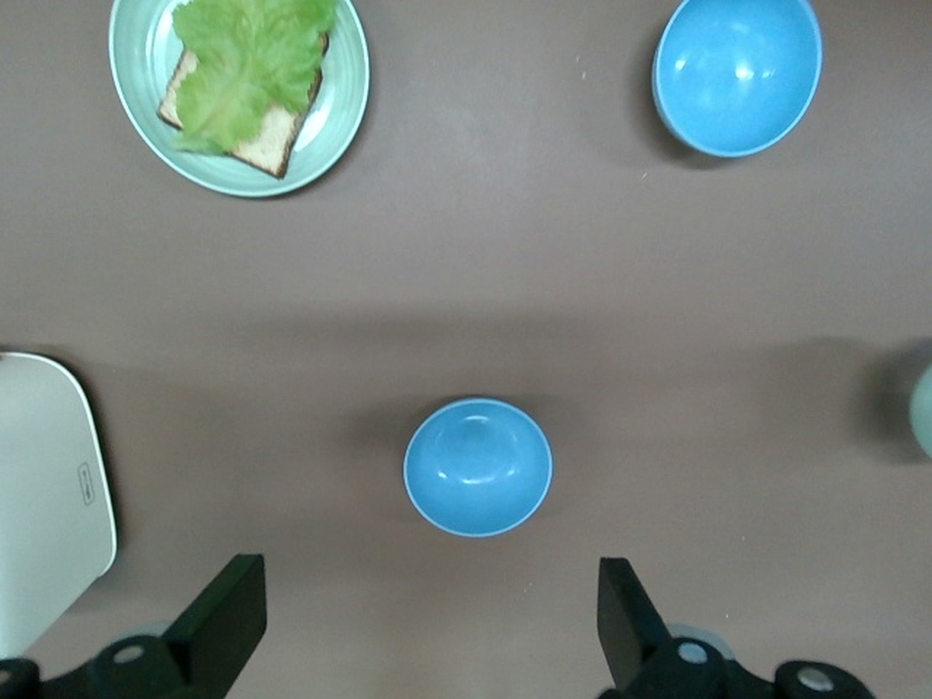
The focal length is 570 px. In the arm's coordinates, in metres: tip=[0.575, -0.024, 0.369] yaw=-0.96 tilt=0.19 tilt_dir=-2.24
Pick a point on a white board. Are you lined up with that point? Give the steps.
White board: pixel (53, 504)
Spot straight below the gripper: (437, 314)
Offset right in the picture: about -0.319 m
Offset up in the picture: about -0.132 m
Picture right, in the arm's axes = (cos(yaw), sin(yaw)) = (cos(-0.96), sin(-0.96)) = (0.574, -0.819)
Picture up, in the arm's axes = (-sin(yaw), cos(yaw)) = (0.819, 0.574)
Move = offset right * picture right + offset up * picture up = -0.319 * (0.574, -0.819) + (-0.132) * (0.819, 0.574) = (-0.291, 0.185) m
Goal = tip + move = (0.575, -0.024) + (-0.291, 0.185) = (0.284, 0.161) m
Length of the move = sqrt((-0.291)^2 + 0.185^2) = 0.345 m
Lined up (within 0.02 m)? 0.345 >= 0.02, so no
